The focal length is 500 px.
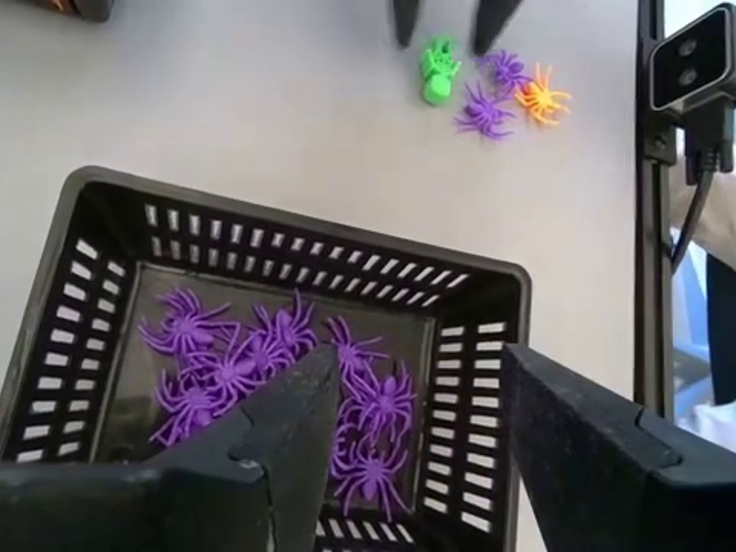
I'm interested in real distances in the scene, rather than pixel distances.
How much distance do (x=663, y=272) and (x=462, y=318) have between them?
0.465ft

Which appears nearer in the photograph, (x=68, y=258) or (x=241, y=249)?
(x=68, y=258)

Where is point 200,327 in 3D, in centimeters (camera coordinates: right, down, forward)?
(-6.8, 2.1, 19.9)

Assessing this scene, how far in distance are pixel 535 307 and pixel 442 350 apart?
7.1 centimetres

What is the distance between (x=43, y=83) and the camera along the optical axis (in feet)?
0.670

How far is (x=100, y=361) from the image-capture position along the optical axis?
178mm

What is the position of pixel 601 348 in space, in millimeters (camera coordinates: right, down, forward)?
(128, 40, 272)

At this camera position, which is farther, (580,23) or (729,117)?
(580,23)

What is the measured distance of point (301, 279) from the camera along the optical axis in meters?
0.203

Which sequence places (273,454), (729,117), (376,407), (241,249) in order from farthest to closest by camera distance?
1. (729,117)
2. (376,407)
3. (241,249)
4. (273,454)

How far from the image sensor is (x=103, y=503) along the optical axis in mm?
36

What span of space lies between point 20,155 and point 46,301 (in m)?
0.094

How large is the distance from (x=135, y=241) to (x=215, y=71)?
0.098 metres

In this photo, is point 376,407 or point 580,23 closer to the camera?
point 376,407

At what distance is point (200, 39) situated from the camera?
0.758 ft

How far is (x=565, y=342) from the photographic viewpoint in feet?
0.871

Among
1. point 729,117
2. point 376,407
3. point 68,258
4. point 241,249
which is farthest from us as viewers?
point 729,117

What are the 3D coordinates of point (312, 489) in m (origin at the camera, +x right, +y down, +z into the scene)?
(-0.009, 0.035, 0.081)

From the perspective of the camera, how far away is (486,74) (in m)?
0.282

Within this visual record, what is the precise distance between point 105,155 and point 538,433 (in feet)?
0.663

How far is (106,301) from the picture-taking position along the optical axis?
0.175m

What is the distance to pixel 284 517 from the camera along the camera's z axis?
2.66 inches

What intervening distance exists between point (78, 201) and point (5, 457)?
7.4 centimetres
